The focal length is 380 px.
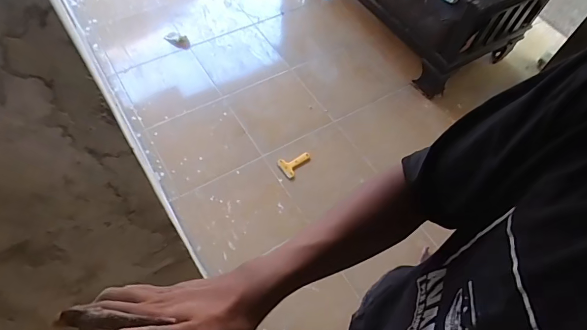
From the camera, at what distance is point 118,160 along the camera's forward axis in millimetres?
461

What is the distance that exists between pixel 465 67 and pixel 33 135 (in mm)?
2014

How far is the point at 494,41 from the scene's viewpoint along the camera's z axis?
6.202ft

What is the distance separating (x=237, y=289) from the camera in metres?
0.300

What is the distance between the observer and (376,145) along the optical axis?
69.90 inches

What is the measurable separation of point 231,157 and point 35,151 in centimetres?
127.2

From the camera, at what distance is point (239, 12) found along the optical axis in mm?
2063

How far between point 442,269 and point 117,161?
0.389m

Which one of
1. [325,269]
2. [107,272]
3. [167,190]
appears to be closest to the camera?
[325,269]

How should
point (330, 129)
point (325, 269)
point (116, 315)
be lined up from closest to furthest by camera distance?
point (116, 315) → point (325, 269) → point (330, 129)

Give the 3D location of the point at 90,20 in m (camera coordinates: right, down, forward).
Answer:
(-0.981, -0.700, 1.854)

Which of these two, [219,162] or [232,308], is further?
[219,162]

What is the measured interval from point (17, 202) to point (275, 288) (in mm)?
318

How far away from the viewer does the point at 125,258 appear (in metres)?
0.669

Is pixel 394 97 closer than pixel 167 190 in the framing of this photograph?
No

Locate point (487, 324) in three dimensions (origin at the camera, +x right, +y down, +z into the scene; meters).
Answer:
(0.140, 0.115, 0.276)

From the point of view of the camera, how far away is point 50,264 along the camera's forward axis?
55.1 centimetres

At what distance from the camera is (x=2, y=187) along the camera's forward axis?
397 mm

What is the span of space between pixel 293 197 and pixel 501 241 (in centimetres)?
130.0

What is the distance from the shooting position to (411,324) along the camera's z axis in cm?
40.6

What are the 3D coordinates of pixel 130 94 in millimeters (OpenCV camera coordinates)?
(-769, -334, 1804)

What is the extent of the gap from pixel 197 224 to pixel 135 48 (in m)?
1.009

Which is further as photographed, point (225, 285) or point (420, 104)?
point (420, 104)
